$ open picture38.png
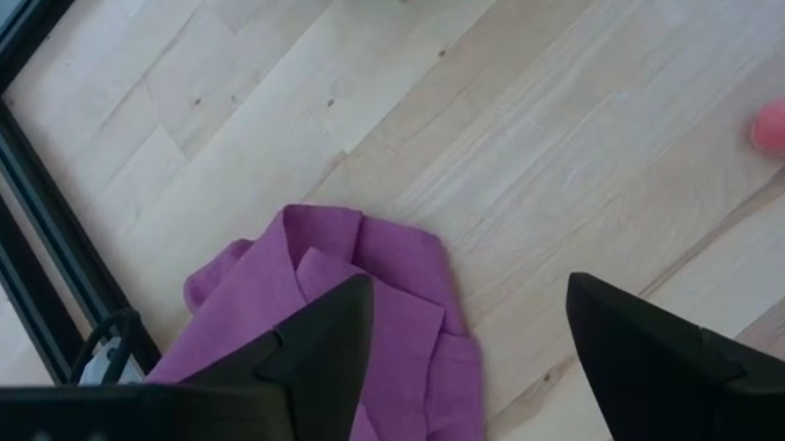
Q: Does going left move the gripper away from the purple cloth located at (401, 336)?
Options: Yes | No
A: No
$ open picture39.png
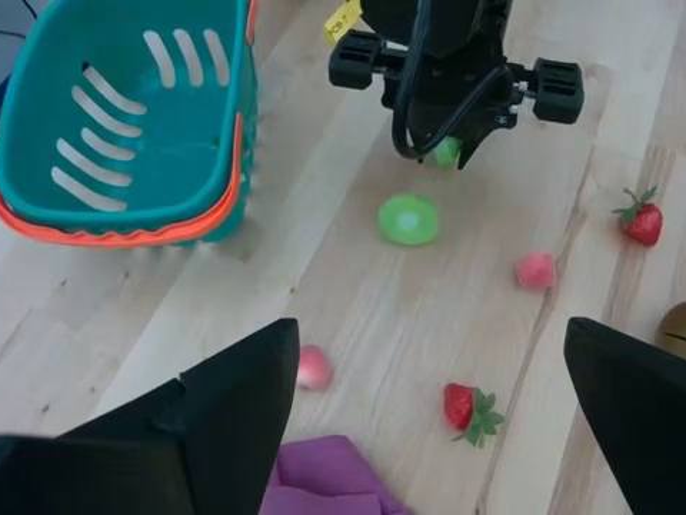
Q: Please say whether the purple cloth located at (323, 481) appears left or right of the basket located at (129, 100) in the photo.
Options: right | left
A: right
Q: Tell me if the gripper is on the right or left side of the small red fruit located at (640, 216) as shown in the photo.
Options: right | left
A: left
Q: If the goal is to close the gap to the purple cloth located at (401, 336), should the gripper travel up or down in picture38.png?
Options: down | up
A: down
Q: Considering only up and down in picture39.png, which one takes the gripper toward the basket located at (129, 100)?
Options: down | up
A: up
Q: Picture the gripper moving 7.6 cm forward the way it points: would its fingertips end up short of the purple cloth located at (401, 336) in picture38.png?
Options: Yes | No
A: Yes
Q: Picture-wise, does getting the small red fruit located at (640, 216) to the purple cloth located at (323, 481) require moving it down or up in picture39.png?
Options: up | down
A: down
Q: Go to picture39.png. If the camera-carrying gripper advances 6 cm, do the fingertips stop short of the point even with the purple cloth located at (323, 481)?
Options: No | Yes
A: Yes
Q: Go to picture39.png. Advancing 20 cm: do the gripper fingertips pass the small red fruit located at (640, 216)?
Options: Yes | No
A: No
